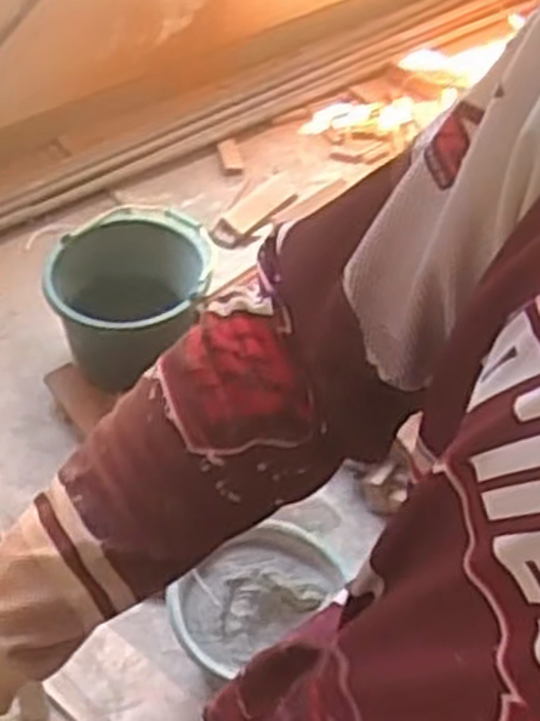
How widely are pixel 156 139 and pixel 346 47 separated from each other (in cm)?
60.5

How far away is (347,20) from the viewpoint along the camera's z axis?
2672 mm

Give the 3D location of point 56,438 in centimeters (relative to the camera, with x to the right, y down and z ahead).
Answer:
(-38.4, 13.9, 169.8)

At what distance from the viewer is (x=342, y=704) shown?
1.379ft

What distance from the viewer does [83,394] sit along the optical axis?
5.618 ft

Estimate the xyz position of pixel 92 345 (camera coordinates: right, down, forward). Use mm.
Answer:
(-310, -26, 1666)

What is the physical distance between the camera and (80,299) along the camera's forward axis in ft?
6.086

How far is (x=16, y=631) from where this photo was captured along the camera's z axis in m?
0.410

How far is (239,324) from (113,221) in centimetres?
140.1

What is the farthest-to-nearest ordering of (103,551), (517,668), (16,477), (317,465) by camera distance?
(16,477), (317,465), (103,551), (517,668)

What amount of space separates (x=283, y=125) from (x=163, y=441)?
207.2 cm

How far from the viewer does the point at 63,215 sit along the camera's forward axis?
6.951 feet

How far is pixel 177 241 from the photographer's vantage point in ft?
6.058

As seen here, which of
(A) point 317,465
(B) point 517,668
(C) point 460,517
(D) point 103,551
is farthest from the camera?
(A) point 317,465

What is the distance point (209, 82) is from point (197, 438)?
2.162 metres

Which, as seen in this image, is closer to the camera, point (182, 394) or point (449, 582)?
point (449, 582)

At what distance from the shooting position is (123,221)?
1.816m

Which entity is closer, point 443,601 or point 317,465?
point 443,601

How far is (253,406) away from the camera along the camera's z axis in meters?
0.452

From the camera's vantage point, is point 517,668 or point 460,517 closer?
point 517,668

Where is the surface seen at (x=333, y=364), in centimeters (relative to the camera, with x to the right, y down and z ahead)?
(2.6, 0.2, 42.5)

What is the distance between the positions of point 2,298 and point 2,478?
449mm

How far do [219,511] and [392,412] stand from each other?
93mm
